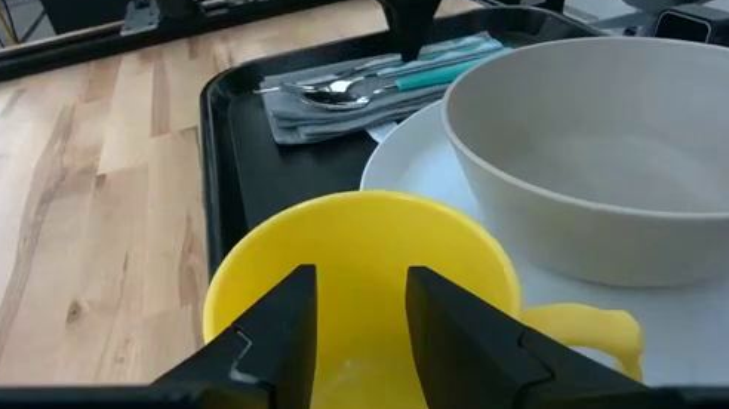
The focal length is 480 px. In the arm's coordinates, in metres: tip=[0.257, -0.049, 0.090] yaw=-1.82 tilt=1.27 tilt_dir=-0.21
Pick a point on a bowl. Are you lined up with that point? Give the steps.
Bowl: at (615, 132)
Spot straight below the gripper: below the picture
Gap right in the picture ≈ 0.161 m
Gap up in the picture ≈ 0.183 m
Picture right, in the arm's axes = (cos(yaw), sin(yaw)) = (cos(-1.82), sin(-1.82)) = (-0.247, -0.969)
Picture up, in the arm's axes = (-sin(yaw), cos(yaw)) = (0.969, -0.247)
Move = gap right × picture right + gap up × picture up = 0.161 × (-0.247, -0.969) + 0.183 × (0.969, -0.247) = (0.138, -0.201) m
Target = tip + move = (0.257, -0.049) + (0.138, -0.201) = (0.395, -0.250) m
Distance to move = √(0.138² + (-0.201)²) = 0.244 m
Lined up (within 0.02 m)? 0.244 ≥ 0.02, so no
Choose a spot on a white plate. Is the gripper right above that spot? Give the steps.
White plate: at (714, 323)
Spot straight below the gripper: below the picture
Gap right in the picture ≈ 0.147 m
Gap up in the picture ≈ 0.056 m
Picture right, in the arm's axes = (cos(yaw), sin(yaw)) = (cos(-1.82), sin(-1.82)) = (-0.247, -0.969)
Picture up, in the arm's axes = (-sin(yaw), cos(yaw)) = (0.969, -0.247)
Move = gap right × picture right + gap up × picture up = 0.147 × (-0.247, -0.969) + 0.056 × (0.969, -0.247) = (0.018, -0.156) m
Target = tip + move = (0.257, -0.049) + (0.018, -0.156) = (0.275, -0.205) m
Distance to move = √(0.018² + (-0.156)²) = 0.157 m
Lined up (within 0.02 m)? 0.157 ≥ 0.02, so no
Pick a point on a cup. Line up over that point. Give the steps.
Cup: at (359, 233)
Spot straight below the gripper: below the picture
Gap right in the picture ≈ -0.001 m
Gap up in the picture ≈ 0.063 m
Picture right, in the arm's axes = (cos(yaw), sin(yaw)) = (cos(-1.82), sin(-1.82)) = (-0.247, -0.969)
Picture up, in the arm's axes = (-sin(yaw), cos(yaw)) = (0.969, -0.247)
Move = gap right × picture right + gap up × picture up = -0.001 × (-0.247, -0.969) + 0.063 × (0.969, -0.247) = (0.061, -0.015) m
Target = tip + move = (0.257, -0.049) + (0.061, -0.015) = (0.318, -0.064) m
Distance to move = √(0.061² + (-0.015)²) = 0.063 m
Lined up already (within 0.02 m)? 0.063 ≥ 0.02, so no
